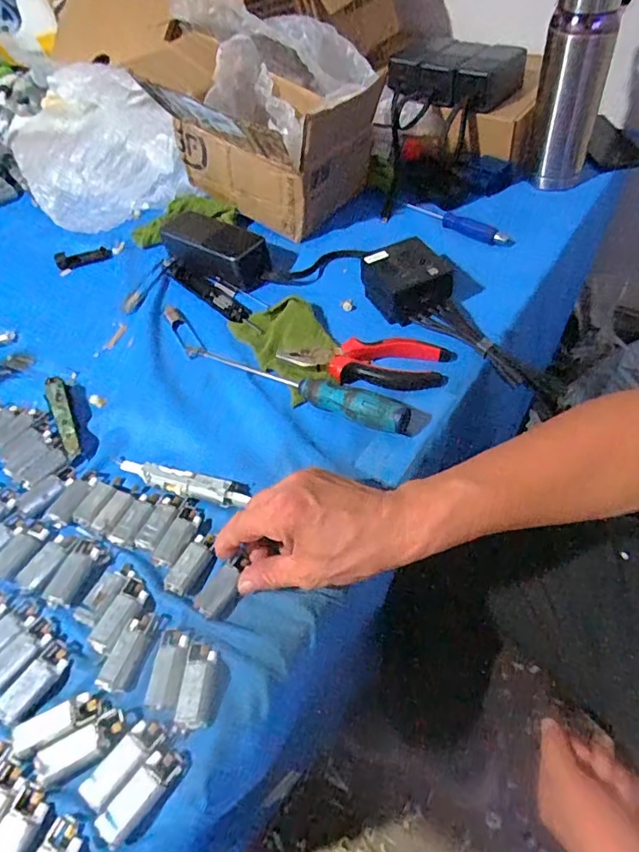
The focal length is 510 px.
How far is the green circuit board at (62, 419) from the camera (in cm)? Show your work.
Opposite edges: (51, 377), (75, 459)
Physical size parallel to the image plane ≈ 7.8 cm
Size in pixels = √((75 − 51)² + (459 − 377)²) = 85 px
Distance from the camera = focal length × physical size / size in pixels = 510 × 7.8 / 85 = 46.8 cm
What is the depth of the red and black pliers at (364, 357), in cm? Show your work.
Opposite edges: (277, 357), (454, 357)
Physical size parallel to the image plane ≈ 17.2 cm
Size in pixels = 454 − 277 = 177 px
Distance from the camera = focal length × physical size / size in pixels = 510 × 17.2 / 177 = 49.6 cm
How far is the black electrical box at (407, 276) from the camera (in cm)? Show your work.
Opposite edges: (366, 296), (452, 264)
Physical size parallel to the image plane ≈ 9.9 cm
Size in pixels = √((452 − 366)² + (296 − 264)²) = 92 px
Distance from the camera = focal length × physical size / size in pixels = 510 × 9.9 / 92 = 54.9 cm
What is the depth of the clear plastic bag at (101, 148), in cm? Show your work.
Opposite edges: (58, 65), (124, 224)
Physical size parallel to the image plane ≈ 25.1 cm
Size in pixels = √((124 − 58)² + (224 − 65)²) = 172 px
Distance from the camera = focal length × physical size / size in pixels = 510 × 25.1 / 172 = 74.4 cm
